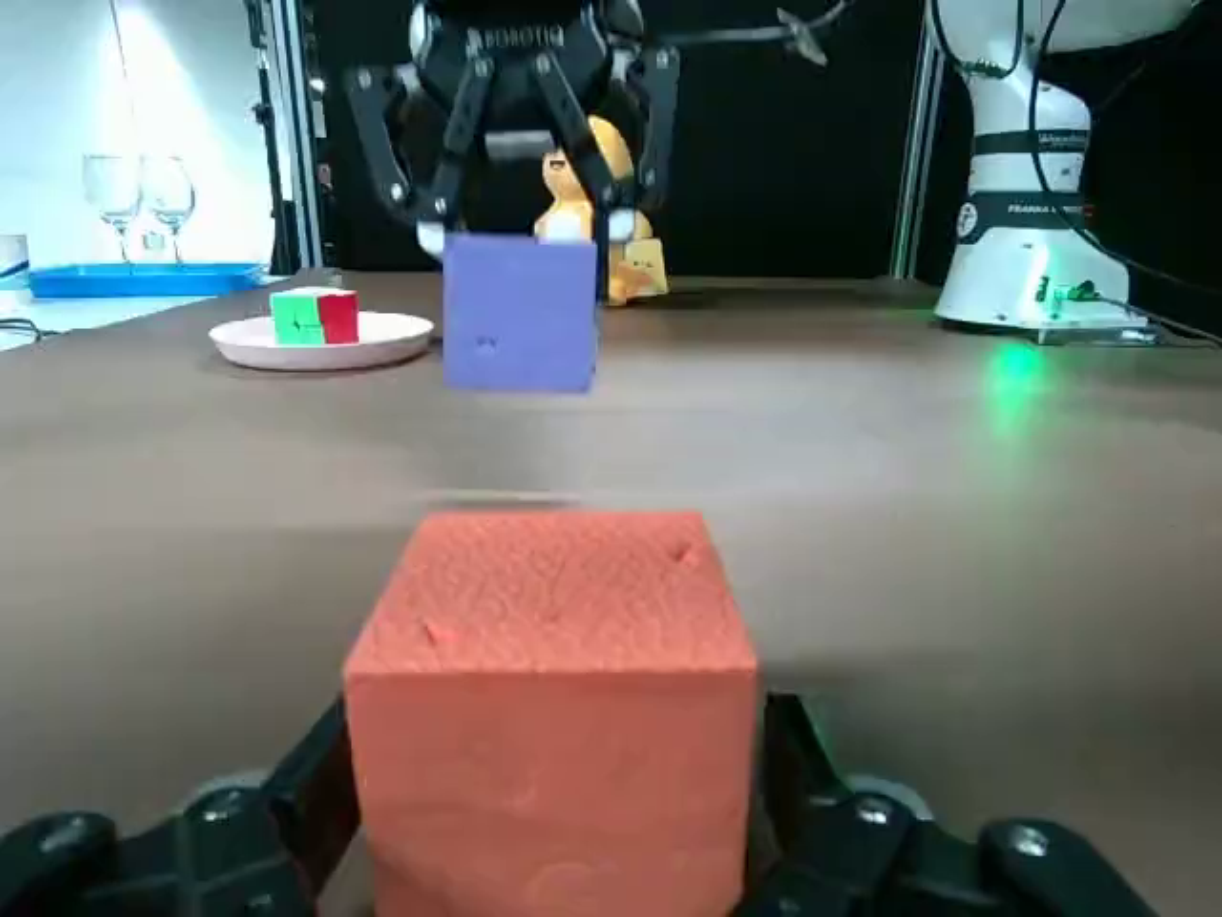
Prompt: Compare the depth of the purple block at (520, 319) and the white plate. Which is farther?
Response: white plate

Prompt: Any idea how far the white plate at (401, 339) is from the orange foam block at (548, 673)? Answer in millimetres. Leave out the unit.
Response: 544

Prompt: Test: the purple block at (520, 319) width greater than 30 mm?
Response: Yep

